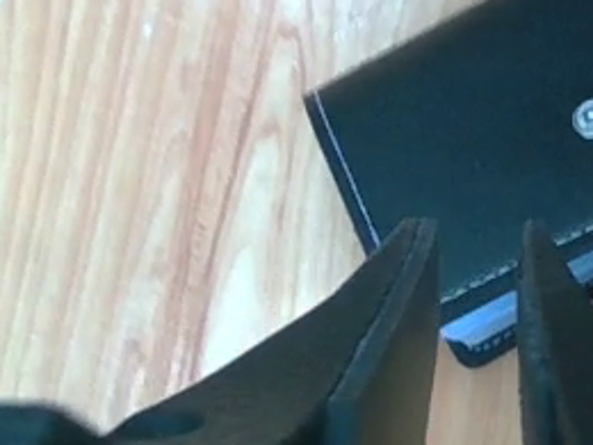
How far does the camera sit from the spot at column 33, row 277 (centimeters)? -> 26 cm
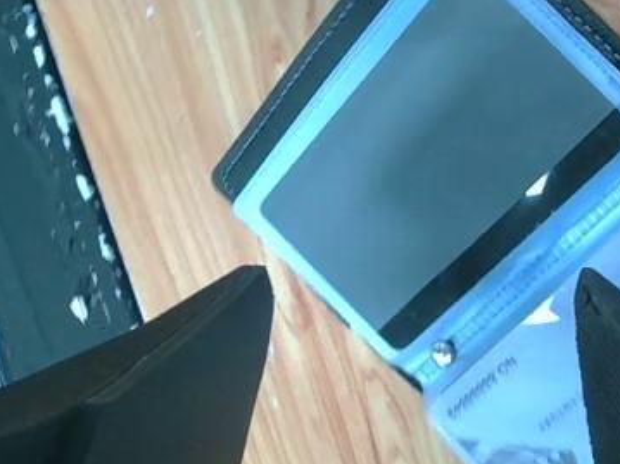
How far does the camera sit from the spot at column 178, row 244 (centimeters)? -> 23 cm
